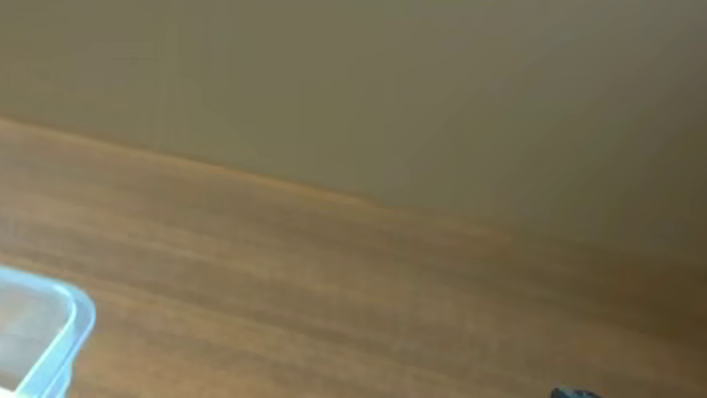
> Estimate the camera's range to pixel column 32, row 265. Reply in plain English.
From the lens, pixel column 32, row 265 is about 430 millimeters away.
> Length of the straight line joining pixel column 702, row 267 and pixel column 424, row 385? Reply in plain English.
From pixel column 702, row 267 to pixel column 424, row 385 it is 364 millimeters.
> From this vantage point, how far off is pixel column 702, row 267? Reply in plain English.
The depth of pixel column 702, row 267 is 651 millimeters.
